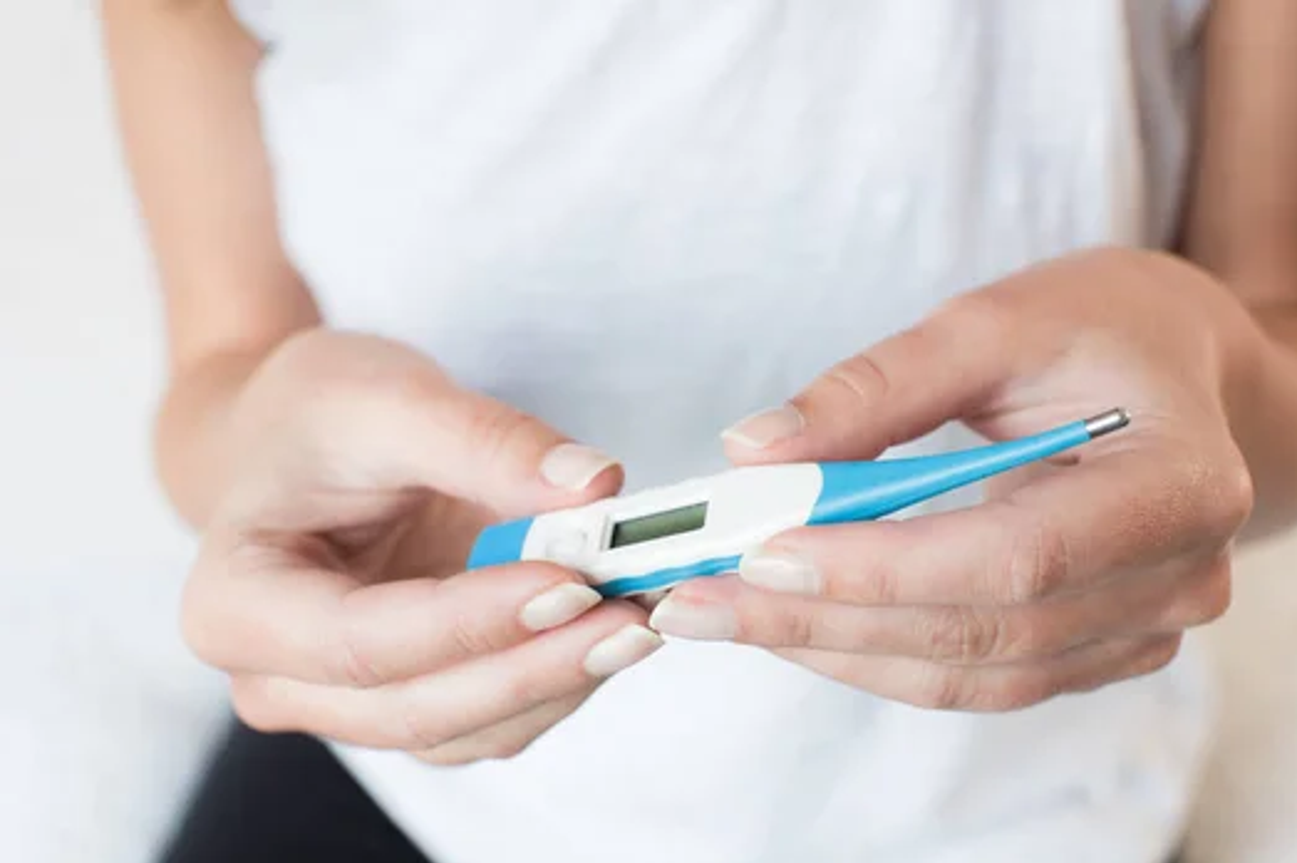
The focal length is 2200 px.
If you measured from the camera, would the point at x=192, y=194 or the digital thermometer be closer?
Out of the point at x=192, y=194 and the digital thermometer, closest to the camera is the digital thermometer.
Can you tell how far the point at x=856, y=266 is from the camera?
The camera's distance to the point at x=856, y=266 comes out to 0.524 m.
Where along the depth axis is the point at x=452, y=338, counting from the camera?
The point at x=452, y=338 is at a depth of 0.550 m.
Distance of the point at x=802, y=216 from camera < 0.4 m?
Nope
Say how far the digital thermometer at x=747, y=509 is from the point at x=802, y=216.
The segment joining the digital thermometer at x=747, y=509 and the point at x=802, y=216 has a length of 0.130 m.
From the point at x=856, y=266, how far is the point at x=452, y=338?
distance from the point at x=856, y=266 to the point at x=452, y=338 is roughly 0.105 m
